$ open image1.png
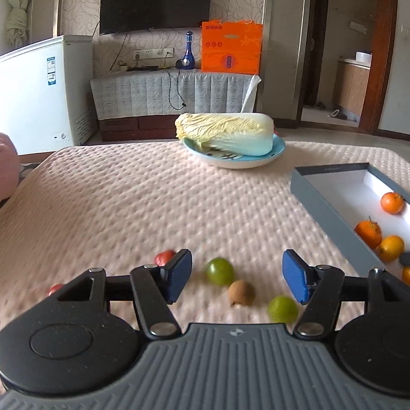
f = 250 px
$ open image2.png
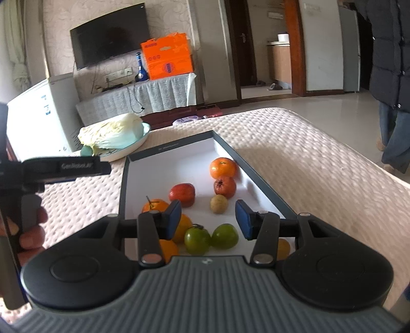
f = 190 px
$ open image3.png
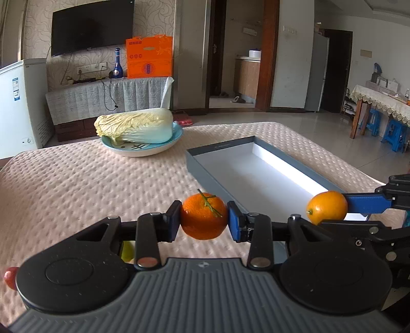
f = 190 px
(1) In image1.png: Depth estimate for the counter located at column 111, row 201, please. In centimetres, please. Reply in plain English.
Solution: The depth of the counter located at column 111, row 201 is 34.6 centimeters.
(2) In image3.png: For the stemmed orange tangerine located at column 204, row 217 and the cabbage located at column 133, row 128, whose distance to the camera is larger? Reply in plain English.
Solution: Measured from the camera, the farther of the stemmed orange tangerine located at column 204, row 217 and the cabbage located at column 133, row 128 is the cabbage.
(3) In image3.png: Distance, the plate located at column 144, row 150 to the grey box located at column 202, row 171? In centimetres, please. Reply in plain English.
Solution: The direct distance between the plate located at column 144, row 150 and the grey box located at column 202, row 171 works out to 15.0 centimeters.
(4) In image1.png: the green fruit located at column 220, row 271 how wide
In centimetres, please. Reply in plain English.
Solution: Measured across, the green fruit located at column 220, row 271 comes to 2.9 centimeters.
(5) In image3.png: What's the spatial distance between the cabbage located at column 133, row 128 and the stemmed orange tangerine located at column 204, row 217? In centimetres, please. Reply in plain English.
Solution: The Euclidean distance from the cabbage located at column 133, row 128 to the stemmed orange tangerine located at column 204, row 217 measures 34.5 centimeters.
